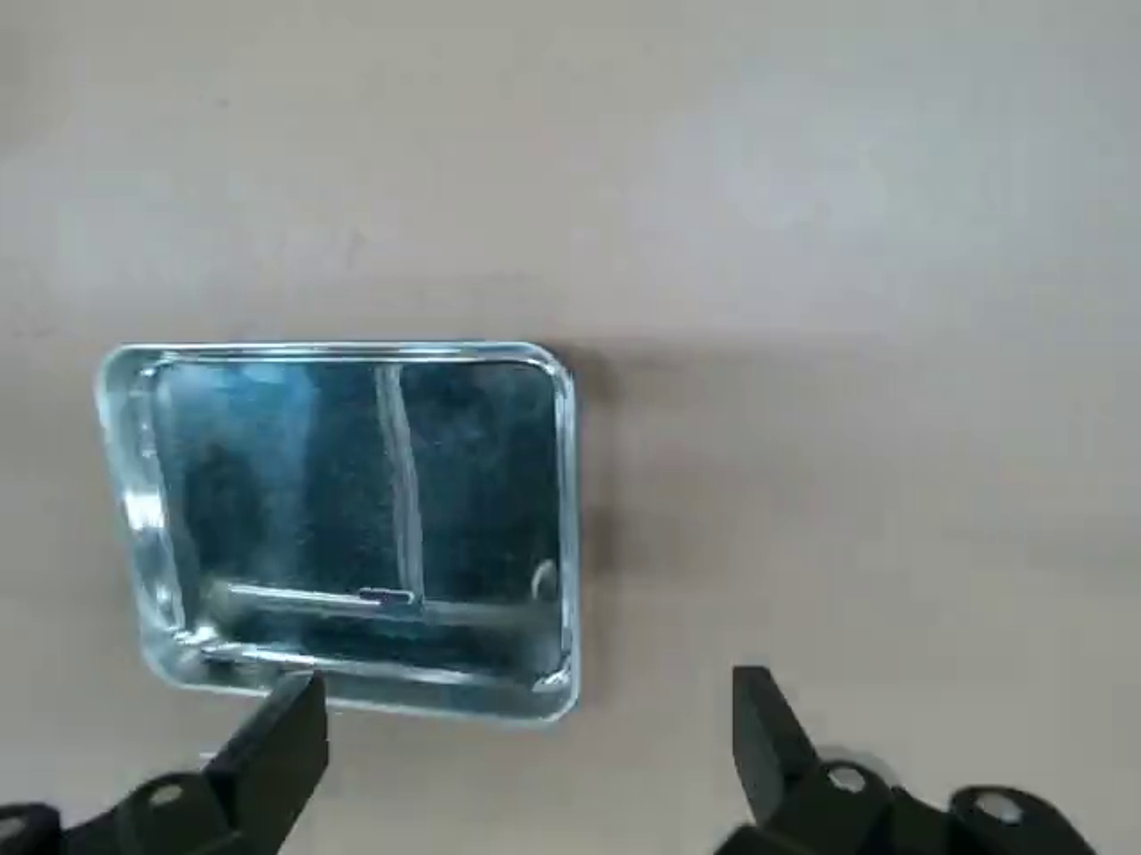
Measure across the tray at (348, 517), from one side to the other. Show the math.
Real span ~ 20.6 cm
Edges: (337, 342), (337, 704)
Span in the image = 704 - 342 = 362 px
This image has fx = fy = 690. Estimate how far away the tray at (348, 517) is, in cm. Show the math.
Depth = focal length * real span / span in the image = 690 * 20.6 / 362 = 39.3 cm
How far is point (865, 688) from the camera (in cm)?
35.5
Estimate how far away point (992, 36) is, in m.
0.285
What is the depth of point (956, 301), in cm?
30.9
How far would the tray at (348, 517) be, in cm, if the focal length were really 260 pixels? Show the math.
Depth = focal length * real span / span in the image = 260 * 20.6 / 362 = 14.8 cm
